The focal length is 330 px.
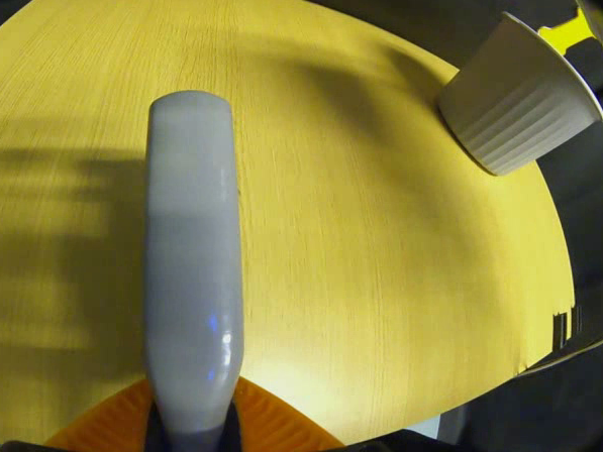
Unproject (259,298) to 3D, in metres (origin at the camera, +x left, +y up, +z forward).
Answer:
(0.026, -0.053, 0.203)

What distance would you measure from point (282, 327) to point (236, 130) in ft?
0.577

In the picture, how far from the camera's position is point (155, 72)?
0.244 metres

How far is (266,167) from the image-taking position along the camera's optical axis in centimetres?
24.8

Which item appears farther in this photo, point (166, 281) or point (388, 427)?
point (388, 427)

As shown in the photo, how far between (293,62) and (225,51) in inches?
3.17

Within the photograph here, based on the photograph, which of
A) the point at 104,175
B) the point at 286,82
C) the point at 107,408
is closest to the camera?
the point at 107,408

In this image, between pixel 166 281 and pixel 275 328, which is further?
pixel 275 328

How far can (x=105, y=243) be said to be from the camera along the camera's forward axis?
16.9 centimetres

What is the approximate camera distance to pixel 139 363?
15.2 centimetres

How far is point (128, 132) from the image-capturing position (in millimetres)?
207

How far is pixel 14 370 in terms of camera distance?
0.112 metres

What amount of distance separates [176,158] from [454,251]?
29.9 cm

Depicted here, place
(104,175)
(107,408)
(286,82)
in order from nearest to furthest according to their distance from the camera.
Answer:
(107,408)
(104,175)
(286,82)

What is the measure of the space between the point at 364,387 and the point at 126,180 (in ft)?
0.796

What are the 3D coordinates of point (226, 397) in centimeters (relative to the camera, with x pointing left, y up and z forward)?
(2.1, -6.7, 9.5)

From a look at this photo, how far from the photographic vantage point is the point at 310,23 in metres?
0.413

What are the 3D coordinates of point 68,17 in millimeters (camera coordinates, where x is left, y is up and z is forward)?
(245, 297, 233)

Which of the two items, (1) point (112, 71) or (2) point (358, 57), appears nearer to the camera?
(1) point (112, 71)

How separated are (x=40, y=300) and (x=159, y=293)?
0.370 ft

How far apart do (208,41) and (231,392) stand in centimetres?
36.4

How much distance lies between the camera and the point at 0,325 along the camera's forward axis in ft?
0.386

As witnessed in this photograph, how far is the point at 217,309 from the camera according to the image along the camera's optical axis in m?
0.100
